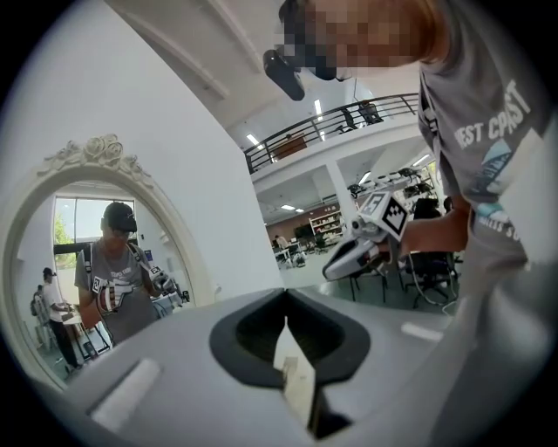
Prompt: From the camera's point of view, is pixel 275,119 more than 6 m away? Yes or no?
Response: no

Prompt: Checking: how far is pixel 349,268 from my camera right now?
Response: From the viewpoint of this photo, pixel 349,268 is 0.22 m away.

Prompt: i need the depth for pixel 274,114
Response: In this image, the depth of pixel 274,114 is roughly 4.11 m.

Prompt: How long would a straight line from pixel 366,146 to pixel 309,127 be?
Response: A straight line from pixel 366,146 to pixel 309,127 would be 1.42 m long.

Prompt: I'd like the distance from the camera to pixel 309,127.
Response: Looking through the camera, pixel 309,127 is about 2.79 m away.

